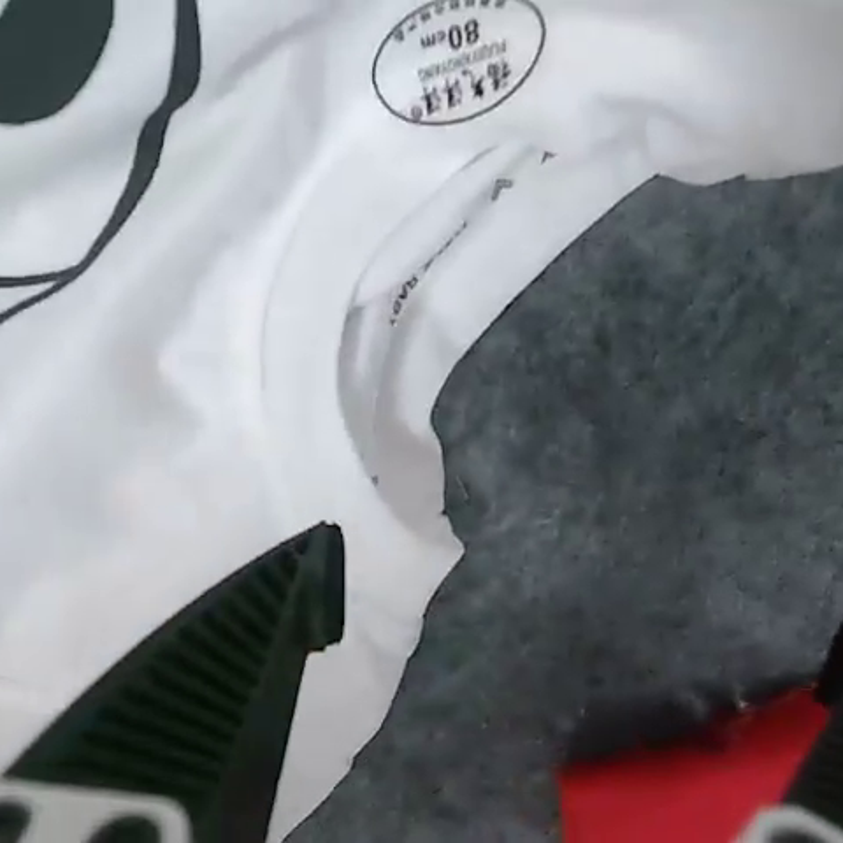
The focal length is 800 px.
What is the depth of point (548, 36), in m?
0.16
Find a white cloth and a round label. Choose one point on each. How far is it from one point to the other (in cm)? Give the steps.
White cloth: at (157, 302), depth ≈ 16.9 cm
Round label: at (457, 57), depth ≈ 16.1 cm
Gap in the image plane ≈ 7.9 cm
Depth gap = 16.9 - 16.1 = 0.8 cm
Distance = sqrt(gap in the image plane^2 + depth gap^2) = sqrt(7.9^2 + 0.8^2) = 7.9 cm
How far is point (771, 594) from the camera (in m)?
0.21
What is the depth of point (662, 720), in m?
0.22
